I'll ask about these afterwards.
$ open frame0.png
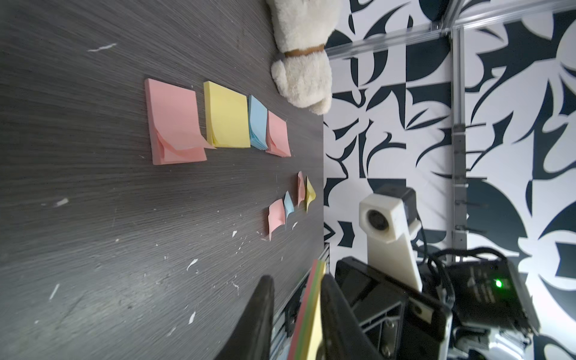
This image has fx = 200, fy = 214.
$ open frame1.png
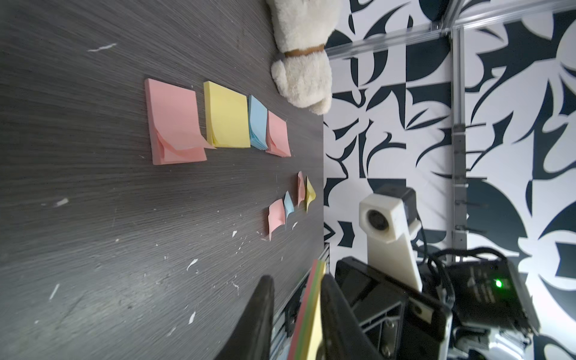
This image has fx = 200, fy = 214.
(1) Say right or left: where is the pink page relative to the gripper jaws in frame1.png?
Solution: left
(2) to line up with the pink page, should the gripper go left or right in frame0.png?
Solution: left
